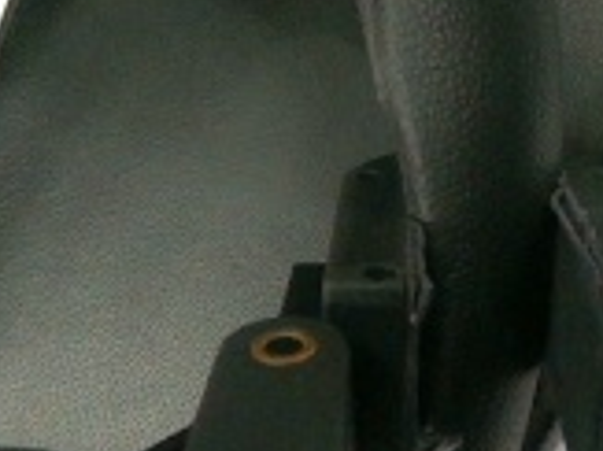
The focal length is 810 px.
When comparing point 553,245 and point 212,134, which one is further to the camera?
point 212,134

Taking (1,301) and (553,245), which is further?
(1,301)

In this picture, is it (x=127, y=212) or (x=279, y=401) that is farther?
(x=127, y=212)

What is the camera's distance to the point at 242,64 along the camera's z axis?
4.48 inches

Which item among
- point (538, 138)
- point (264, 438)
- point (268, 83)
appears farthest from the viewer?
point (268, 83)

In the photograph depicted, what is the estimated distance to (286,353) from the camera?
75 millimetres

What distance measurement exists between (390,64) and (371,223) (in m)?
0.017

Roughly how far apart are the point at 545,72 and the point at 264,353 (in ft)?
0.134

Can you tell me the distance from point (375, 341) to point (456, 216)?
0.016m

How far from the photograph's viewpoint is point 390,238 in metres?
0.083

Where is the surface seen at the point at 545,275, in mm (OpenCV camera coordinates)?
(28, 6, 89)

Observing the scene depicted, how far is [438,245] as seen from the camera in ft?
0.277

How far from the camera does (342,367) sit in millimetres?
70

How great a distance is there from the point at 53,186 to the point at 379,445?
64 millimetres

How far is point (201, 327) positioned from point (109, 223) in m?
0.020

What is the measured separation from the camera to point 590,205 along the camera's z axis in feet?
0.276

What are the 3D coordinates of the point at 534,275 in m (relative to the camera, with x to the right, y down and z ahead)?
(0.026, 0.006, 0.088)

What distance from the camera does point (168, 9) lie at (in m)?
0.114

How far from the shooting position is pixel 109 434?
0.125 m

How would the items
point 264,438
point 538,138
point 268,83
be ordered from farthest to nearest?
point 268,83 > point 538,138 > point 264,438

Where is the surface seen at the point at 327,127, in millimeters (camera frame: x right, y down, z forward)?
(4, -14, 112)

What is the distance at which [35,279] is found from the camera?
0.400 ft
